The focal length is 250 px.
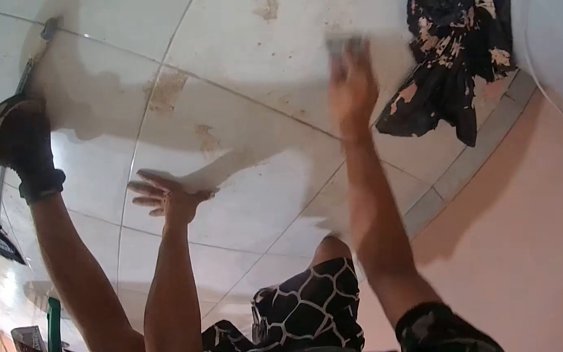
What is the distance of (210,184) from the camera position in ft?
1.592

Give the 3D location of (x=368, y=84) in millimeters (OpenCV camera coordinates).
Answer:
(121, -126, 320)

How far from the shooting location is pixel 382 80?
423 mm

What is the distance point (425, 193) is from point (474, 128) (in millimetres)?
320

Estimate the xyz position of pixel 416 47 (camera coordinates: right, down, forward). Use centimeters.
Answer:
(25.0, -23.7, 37.6)

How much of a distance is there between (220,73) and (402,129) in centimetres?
39.0

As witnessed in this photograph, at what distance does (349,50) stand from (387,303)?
1.199ft

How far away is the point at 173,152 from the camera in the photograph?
16.52 inches

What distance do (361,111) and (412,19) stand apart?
218 millimetres

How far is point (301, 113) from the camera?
0.429 metres

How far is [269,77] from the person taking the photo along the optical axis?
37.3cm

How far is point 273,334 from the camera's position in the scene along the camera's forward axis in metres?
0.451

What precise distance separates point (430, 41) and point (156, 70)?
0.492 metres

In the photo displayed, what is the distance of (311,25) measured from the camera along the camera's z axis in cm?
32.7

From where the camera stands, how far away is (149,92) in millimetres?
336

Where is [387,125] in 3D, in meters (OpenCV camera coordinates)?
(0.223, -0.104, 0.491)

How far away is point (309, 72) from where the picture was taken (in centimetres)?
38.1
